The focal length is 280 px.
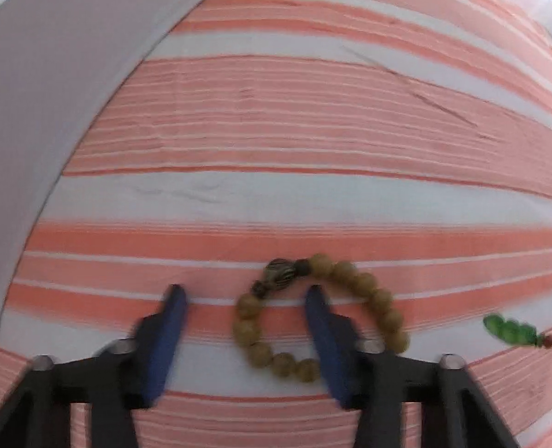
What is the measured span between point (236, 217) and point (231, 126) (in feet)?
0.163

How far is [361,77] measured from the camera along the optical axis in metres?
0.161

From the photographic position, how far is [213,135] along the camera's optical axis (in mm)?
140

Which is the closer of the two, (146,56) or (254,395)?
(254,395)

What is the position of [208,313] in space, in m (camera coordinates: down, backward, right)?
(0.039, -0.118, -0.029)

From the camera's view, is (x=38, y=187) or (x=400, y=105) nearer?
(x=38, y=187)

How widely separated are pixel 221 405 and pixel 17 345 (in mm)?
121

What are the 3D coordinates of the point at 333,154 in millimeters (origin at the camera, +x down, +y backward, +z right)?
(-36, -144, 30)

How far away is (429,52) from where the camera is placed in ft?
0.590

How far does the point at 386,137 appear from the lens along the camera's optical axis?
5.92 inches

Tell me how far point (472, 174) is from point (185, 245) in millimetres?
177

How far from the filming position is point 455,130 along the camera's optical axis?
0.160 m

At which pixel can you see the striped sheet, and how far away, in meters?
[293, 122], 0.146 meters

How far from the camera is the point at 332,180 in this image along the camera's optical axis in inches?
5.51

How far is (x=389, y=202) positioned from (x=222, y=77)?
0.117 m

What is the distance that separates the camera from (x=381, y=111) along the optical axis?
155mm

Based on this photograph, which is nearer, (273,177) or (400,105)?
(273,177)

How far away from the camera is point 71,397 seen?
0.055 meters
